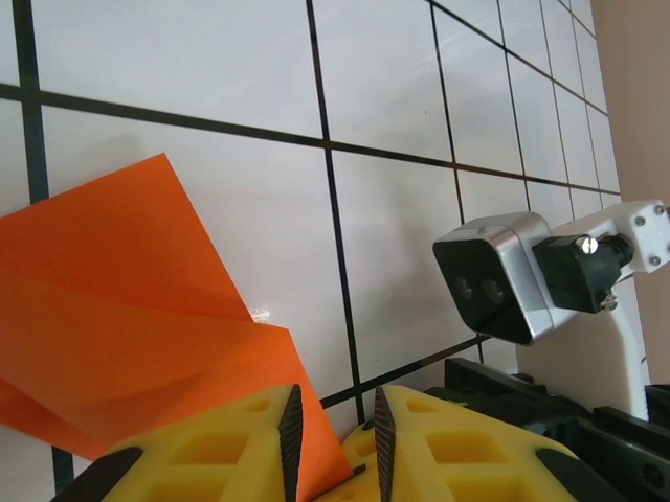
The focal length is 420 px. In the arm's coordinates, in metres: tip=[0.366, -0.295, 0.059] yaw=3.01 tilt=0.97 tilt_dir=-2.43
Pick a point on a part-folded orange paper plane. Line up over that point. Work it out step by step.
Part-folded orange paper plane: pixel (129, 334)
Spot straight below the gripper: (258, 391)
Gap right in the picture ≈ -0.035 m
Gap up in the picture ≈ 0.015 m
Picture right, in the arm's axes = (cos(yaw), sin(yaw)) = (cos(3.01), sin(3.01)) = (-0.991, 0.131)
Picture up, in the arm's axes = (-sin(yaw), cos(yaw)) = (-0.131, -0.991)
Move = gap right × picture right + gap up × picture up = -0.035 × (-0.991, 0.131) + 0.015 × (-0.131, -0.991) = (0.033, -0.019) m
New position = tip + move = (0.366, -0.295) + (0.033, -0.019) = (0.399, -0.314) m
Distance to move = √(0.033² + (-0.019)²) = 0.038 m
Lined up already (within 0.02 m)? 0.038 ≥ 0.02, so no
